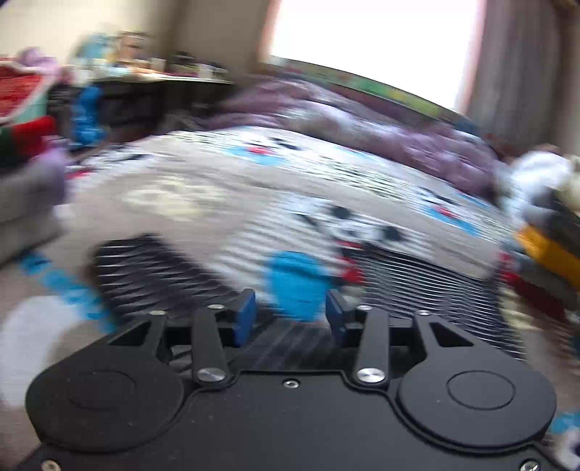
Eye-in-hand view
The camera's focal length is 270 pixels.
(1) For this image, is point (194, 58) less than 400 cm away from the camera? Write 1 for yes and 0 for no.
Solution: 1
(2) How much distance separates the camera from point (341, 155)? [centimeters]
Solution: 105.6
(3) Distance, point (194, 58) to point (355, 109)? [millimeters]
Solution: 1257
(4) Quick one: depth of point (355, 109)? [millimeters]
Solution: 1477
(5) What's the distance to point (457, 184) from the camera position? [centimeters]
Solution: 121.1
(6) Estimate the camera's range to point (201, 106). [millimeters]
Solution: 1583
